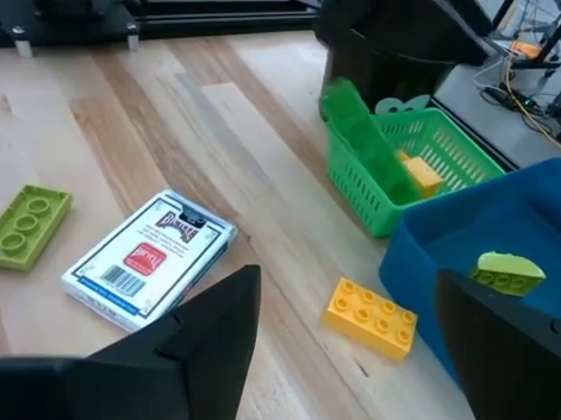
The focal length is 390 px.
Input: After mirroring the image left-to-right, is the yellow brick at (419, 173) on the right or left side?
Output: left
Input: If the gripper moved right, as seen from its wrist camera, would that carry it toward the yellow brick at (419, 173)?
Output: yes
